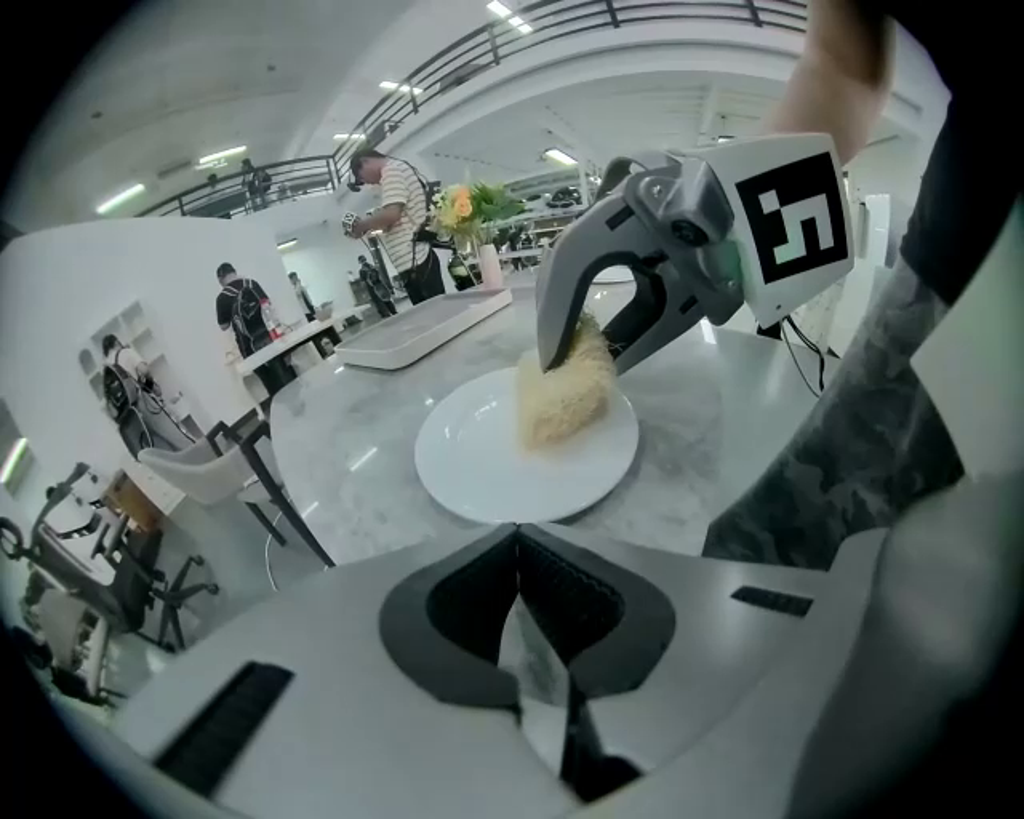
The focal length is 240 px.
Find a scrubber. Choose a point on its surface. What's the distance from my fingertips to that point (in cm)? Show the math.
Where the fingertips would meet: at (531, 519), depth ≈ 11.0 cm
Scrubber: at (564, 402), depth ≈ 14.5 cm
Ahead = object depth - fingertip depth = 14.5 - 11.0 = 3.5 cm
Right of the fingertips ≈ 2.2 cm
Down from the fingertips ≈ -5.7 cm
Total distance = √(ahead² + right² + down²) = √(3.5² + 2.2² + (-5.7)²) = 7.0 cm
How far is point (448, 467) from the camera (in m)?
0.15
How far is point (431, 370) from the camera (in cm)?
29.0
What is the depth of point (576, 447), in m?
0.15
